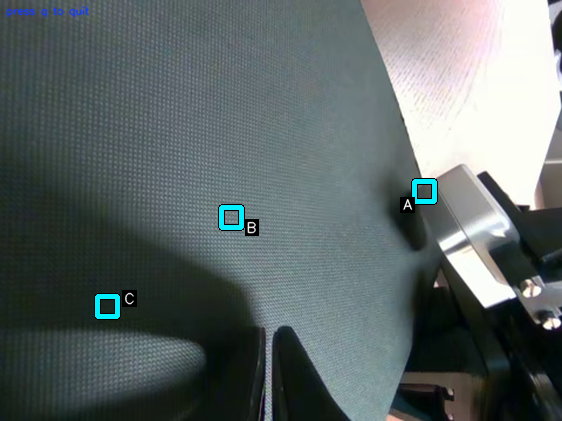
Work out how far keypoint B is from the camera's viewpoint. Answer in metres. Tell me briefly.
Keypoint B appears at a camera distance of 0.081 m.
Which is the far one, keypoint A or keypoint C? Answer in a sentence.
In this photo, of keypoint A and keypoint C, the more distant one is keypoint A.
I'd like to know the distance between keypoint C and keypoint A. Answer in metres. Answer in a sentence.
The direct distance between keypoint C and keypoint A works out to 0.128 m.
